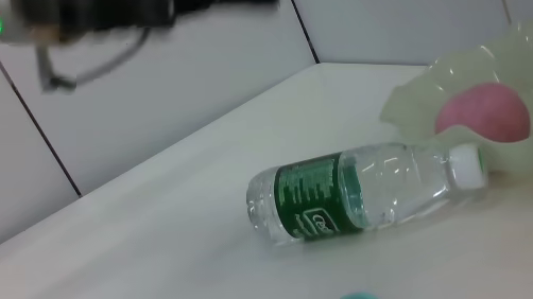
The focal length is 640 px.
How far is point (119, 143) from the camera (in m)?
0.91
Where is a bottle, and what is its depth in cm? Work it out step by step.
Position in the image: (377, 186)
Edge pixels: (248, 212), (482, 164)
Size in the image = sqrt((482 - 248)^2 + (212 - 164)^2) = 239 px
Actual size ≈ 17.5 cm
Distance = focal length * actual size / size in the image = 640 * 17.5 / 239 = 46.9 cm
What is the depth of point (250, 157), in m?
0.74
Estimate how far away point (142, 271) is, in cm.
58.6
